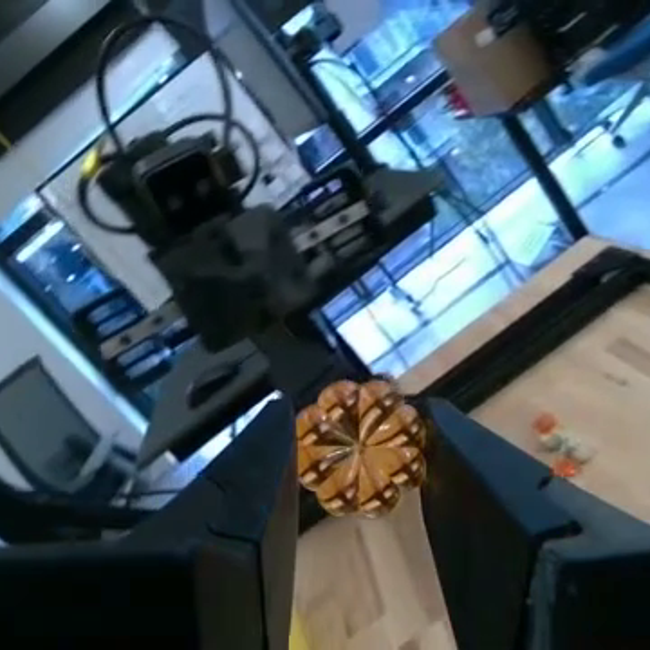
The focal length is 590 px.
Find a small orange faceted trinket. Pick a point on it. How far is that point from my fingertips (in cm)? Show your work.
Where the fingertips would meet: at (371, 423), depth ≈ 10.9 cm
Small orange faceted trinket: at (358, 445), depth ≈ 9.8 cm
Ahead = object depth - fingertip depth = 9.8 - 10.9 = -1.1 cm
Right of the fingertips ≈ -0.3 cm
Down from the fingertips ≈ 0.2 cm
Total distance = √(ahead² + right² + down²) = √((-1.1)² + (-0.3)² + 0.2²) = 1.2 cm
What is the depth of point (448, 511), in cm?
8.5
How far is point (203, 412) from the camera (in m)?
1.093
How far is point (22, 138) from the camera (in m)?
3.237
